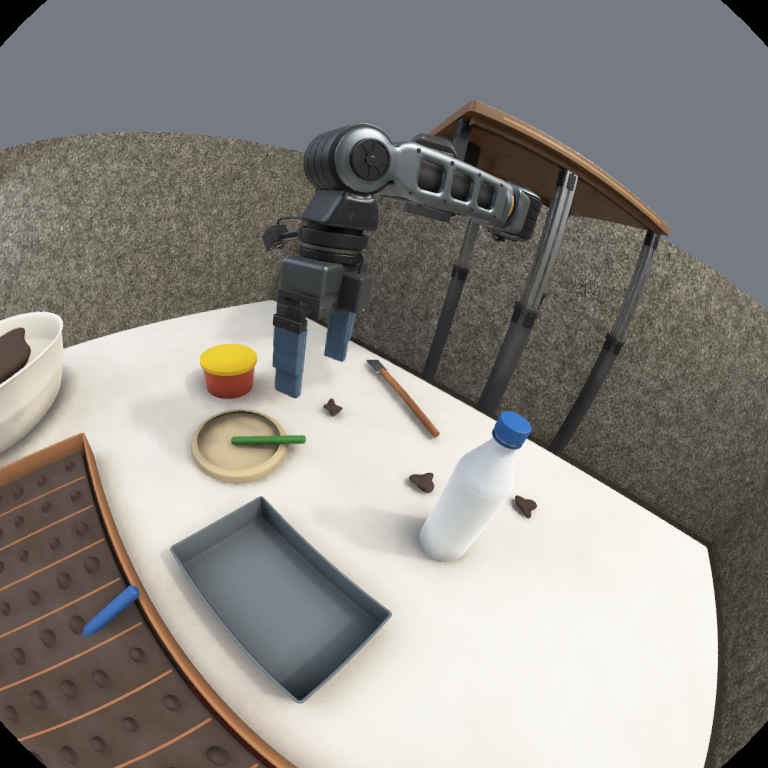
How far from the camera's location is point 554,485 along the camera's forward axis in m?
0.511

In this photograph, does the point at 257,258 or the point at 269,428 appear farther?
the point at 257,258

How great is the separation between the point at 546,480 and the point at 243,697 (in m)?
0.585

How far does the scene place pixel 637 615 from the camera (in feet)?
0.859

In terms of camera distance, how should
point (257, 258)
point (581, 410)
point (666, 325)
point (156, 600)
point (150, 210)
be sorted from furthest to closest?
point (257, 258) → point (150, 210) → point (666, 325) → point (581, 410) → point (156, 600)

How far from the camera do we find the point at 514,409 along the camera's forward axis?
208.3 cm

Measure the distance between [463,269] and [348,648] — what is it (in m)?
1.209

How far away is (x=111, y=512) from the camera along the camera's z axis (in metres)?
0.265

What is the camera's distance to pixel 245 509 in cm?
31.0

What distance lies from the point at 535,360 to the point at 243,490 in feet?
6.440

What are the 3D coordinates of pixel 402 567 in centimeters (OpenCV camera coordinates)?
(2.3, 22.5, 33.1)

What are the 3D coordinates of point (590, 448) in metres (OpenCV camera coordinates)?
(1.443, 0.451, 1.785)

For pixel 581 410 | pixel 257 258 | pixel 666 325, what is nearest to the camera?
pixel 581 410

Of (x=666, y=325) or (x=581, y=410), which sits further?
(x=666, y=325)

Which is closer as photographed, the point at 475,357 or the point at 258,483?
the point at 258,483

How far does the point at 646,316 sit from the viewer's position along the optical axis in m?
1.346

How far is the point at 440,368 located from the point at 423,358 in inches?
6.47

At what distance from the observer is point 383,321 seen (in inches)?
100.98

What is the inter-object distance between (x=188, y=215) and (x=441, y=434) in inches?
88.56

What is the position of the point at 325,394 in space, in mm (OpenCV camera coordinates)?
(-118, 21, 615)

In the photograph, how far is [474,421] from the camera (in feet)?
2.127

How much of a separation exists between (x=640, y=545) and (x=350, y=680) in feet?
1.835

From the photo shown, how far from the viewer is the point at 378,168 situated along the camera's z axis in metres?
0.220
